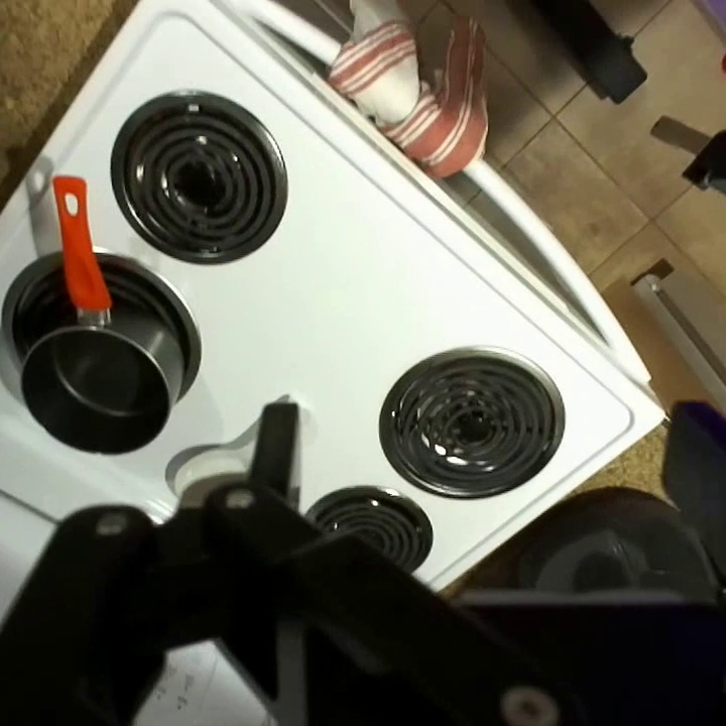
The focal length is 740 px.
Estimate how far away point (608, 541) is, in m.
1.023
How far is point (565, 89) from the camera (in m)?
1.587
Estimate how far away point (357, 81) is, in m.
0.786
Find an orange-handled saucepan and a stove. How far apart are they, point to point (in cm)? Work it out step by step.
Orange-handled saucepan: pixel (102, 369), depth ≈ 89.2 cm
Stove: pixel (353, 306), depth ≈ 86.3 cm
Difference in the image plane ≈ 31.2 cm
Depth difference = 89.2 - 86.3 = 2.9 cm
Distance = √(difference in the image plane² + depth difference²) = √(31.2² + 2.9²) = 31.3 cm
